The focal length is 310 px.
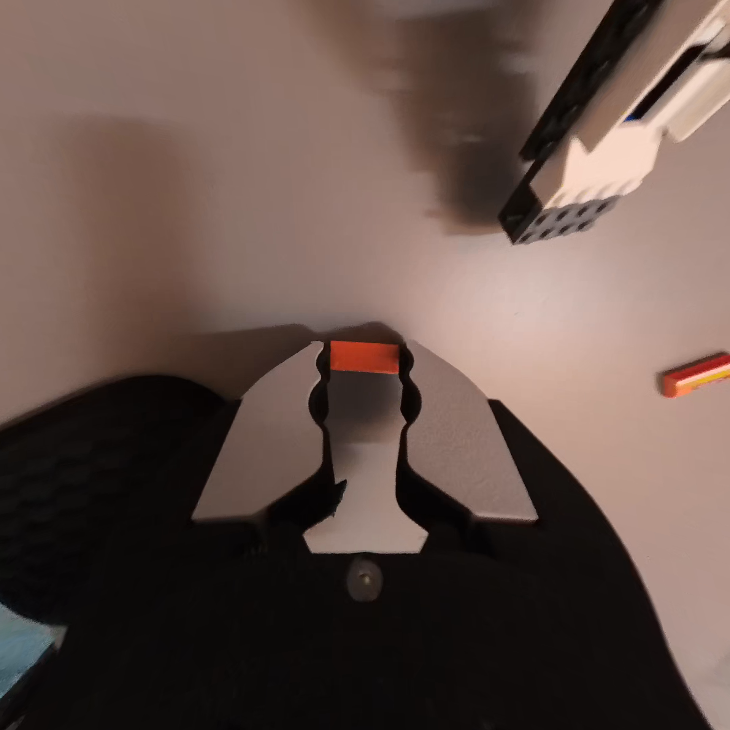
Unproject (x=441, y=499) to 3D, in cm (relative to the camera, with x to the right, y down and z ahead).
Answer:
(1.7, 2.9, 6.6)

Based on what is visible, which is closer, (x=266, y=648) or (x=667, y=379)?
(x=266, y=648)

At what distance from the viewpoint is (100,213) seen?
0.127m

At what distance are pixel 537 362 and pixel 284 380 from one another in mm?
125

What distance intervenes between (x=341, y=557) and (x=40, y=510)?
0.628 feet

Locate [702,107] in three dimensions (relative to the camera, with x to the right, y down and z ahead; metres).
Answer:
(0.084, -0.064, 0.076)

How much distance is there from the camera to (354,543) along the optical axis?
0.194 metres

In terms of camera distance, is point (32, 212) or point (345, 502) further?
point (345, 502)

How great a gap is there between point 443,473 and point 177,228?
14.0cm

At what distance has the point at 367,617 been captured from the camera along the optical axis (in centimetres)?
4.5

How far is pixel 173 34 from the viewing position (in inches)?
4.23

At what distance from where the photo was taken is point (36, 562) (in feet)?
0.540

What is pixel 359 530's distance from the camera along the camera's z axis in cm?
19.0

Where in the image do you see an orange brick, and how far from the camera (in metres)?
[364,356], 0.138 metres

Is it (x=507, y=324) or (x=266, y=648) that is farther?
(x=507, y=324)

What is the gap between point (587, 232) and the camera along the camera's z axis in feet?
0.435

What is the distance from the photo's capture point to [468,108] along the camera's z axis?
0.382ft

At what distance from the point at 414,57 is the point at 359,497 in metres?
0.203
